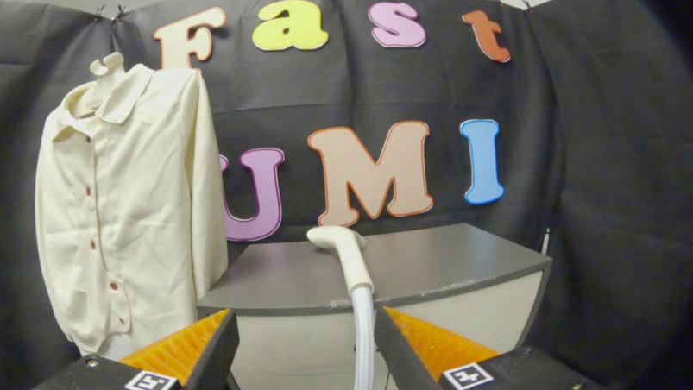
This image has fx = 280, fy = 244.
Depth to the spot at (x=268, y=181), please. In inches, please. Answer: 30 inches or so.
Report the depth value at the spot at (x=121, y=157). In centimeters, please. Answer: About 32 centimeters from the camera.
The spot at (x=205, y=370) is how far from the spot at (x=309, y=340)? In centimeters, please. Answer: Somewhere around 29 centimeters.
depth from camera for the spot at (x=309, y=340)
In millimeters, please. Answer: Roughly 323 millimeters from the viewpoint.
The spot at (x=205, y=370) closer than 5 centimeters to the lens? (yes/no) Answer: No
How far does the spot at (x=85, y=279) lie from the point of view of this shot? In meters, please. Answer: Looks like 0.30 meters.
